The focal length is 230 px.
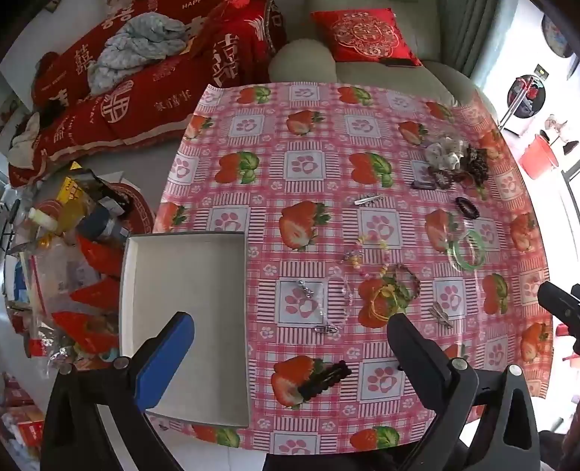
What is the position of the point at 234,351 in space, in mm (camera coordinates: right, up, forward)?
(-81, -169, 301)

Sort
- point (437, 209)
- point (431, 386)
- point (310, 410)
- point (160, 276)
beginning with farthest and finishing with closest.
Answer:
point (437, 209) > point (160, 276) > point (310, 410) > point (431, 386)

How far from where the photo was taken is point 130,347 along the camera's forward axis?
0.286m

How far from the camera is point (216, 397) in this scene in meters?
0.272

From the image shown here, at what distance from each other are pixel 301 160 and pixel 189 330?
1.247 feet

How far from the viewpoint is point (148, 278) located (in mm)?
338

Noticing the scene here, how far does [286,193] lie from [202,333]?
0.269m

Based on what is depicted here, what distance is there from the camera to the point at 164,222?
1.262 feet

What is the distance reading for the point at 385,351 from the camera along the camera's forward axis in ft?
0.964

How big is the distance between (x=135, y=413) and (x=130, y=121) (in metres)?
1.435

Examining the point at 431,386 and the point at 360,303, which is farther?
the point at 360,303

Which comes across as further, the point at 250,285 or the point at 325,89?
the point at 325,89

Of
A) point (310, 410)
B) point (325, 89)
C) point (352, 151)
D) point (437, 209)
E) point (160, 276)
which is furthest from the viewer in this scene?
point (325, 89)

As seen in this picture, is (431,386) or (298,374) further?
(298,374)

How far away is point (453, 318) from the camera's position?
0.298 meters

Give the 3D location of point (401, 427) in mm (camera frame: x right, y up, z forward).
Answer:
(181, -305, 239)

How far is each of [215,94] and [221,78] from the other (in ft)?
1.455

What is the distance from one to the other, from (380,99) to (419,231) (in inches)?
14.76

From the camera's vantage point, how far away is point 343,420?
0.258m

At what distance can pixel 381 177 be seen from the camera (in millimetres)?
402

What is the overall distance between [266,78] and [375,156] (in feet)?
2.396

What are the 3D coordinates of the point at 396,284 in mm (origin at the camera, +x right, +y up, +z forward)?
(166, -74, 328)

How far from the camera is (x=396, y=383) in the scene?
272 mm
